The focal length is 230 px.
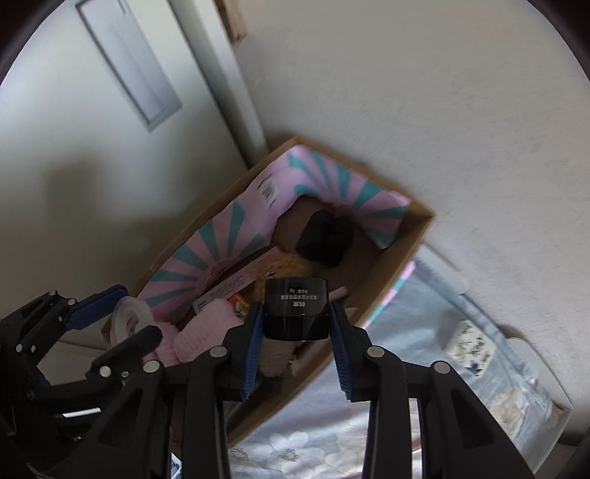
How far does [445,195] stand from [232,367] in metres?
0.205

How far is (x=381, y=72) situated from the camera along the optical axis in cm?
12.2

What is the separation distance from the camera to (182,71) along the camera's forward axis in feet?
0.564

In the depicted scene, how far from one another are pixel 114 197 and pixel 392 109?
0.293m

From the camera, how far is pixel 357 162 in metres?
0.221

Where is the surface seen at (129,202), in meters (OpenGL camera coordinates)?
(-0.196, 0.053, -0.217)

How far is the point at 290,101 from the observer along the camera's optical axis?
8.18 inches

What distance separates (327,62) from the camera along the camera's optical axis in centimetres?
14.1

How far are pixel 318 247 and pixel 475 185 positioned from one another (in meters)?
0.180

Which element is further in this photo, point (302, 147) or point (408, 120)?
point (302, 147)

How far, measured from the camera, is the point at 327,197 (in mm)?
274

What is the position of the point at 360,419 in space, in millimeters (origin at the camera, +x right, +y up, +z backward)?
(76, -194, -193)

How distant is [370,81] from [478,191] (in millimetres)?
123

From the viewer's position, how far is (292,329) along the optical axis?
10.1 cm

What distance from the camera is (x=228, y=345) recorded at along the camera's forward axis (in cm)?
7.9

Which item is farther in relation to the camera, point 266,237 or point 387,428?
point 266,237

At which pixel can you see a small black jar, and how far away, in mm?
(297, 308), 104 mm

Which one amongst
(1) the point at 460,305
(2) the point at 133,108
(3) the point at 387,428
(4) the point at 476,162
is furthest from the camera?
(1) the point at 460,305
